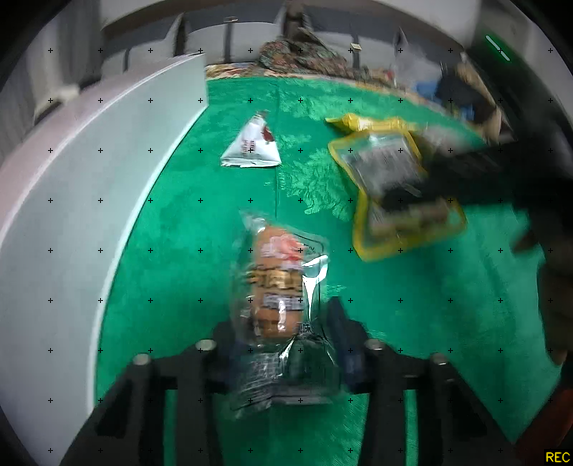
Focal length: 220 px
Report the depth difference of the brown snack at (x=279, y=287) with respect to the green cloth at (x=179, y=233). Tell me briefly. I'd say -60 mm.
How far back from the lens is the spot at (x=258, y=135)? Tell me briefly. Somewhere near 189 mm.
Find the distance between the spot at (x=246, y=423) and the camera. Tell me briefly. Around 92 mm.
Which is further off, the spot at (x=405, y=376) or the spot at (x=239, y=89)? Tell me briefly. The spot at (x=239, y=89).
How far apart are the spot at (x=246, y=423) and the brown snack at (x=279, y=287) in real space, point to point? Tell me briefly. They're about 82 mm apart.
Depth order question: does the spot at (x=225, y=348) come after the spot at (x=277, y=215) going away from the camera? no
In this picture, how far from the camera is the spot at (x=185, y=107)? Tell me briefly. Close to 219 mm.
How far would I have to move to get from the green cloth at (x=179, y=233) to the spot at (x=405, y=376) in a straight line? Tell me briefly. Straight line: 169 mm.
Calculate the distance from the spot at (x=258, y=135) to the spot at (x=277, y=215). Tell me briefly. The distance is about 84 mm.
